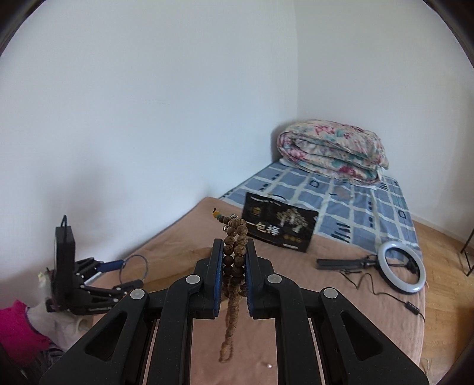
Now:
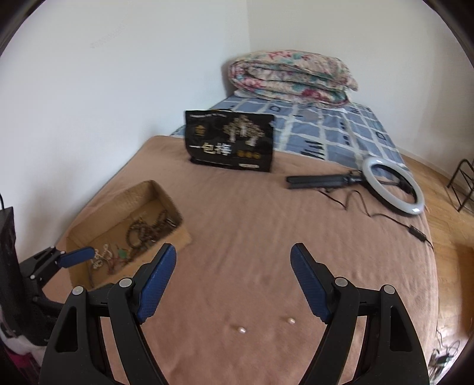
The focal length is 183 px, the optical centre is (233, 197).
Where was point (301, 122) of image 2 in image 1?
[335, 201]
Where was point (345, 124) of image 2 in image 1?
[372, 203]
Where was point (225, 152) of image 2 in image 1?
[274, 233]
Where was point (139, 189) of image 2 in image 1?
[201, 252]
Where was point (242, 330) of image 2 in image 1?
[269, 366]
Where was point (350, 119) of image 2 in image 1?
[378, 197]
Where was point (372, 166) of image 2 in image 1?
[387, 250]
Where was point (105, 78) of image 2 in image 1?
[176, 138]
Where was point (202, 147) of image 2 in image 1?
[256, 225]
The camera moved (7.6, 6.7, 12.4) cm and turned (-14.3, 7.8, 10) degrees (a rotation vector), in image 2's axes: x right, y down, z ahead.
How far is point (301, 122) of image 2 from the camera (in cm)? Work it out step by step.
In image 1: (335, 201)
Lens distortion: too large to triangulate
Depth ≈ 72.5 cm
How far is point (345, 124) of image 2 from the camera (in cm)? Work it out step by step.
In image 1: (372, 203)
Lens distortion: too large to triangulate
Depth ≈ 72.3 cm
